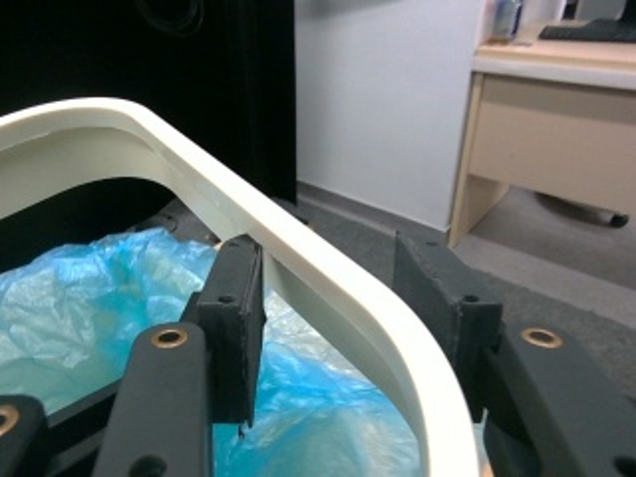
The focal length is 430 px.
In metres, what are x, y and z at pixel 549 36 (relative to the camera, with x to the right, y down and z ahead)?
(0.719, -0.629, 1.379)

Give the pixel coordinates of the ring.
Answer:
[173,150]

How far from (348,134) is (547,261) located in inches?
34.96

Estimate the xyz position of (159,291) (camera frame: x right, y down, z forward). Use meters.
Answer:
(-0.065, 0.022, 0.173)

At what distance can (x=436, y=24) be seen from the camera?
134.8 cm

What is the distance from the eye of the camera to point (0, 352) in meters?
0.149

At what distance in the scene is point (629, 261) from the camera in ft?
5.258

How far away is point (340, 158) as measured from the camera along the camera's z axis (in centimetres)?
185.2

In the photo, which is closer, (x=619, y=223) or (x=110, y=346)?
(x=110, y=346)

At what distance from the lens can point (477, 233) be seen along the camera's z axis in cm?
179.1

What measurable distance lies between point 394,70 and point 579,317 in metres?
1.000

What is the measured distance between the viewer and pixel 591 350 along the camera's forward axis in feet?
4.192

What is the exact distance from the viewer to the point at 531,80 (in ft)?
4.197

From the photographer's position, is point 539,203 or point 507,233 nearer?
point 507,233

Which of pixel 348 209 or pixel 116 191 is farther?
pixel 348 209

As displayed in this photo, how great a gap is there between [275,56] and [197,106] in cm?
33.8

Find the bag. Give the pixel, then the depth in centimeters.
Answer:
(22, 307), 16.2 centimeters

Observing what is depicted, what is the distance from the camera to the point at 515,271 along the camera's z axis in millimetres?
1586

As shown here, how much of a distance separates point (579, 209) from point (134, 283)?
2.094m
